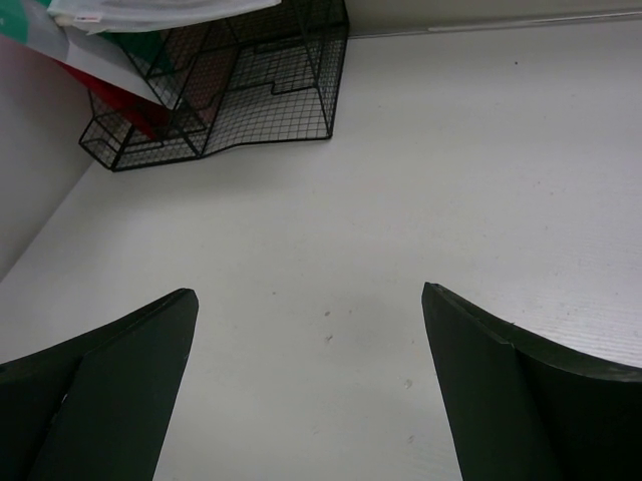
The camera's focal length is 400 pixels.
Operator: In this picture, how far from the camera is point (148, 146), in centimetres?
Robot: 68.0cm
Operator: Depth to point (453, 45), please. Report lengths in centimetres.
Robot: 59.8cm
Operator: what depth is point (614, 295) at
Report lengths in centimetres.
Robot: 35.0cm
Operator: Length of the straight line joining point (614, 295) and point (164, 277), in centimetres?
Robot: 49.4cm
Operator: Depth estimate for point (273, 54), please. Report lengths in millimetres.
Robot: 727mm
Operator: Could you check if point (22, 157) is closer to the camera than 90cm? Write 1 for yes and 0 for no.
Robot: 1
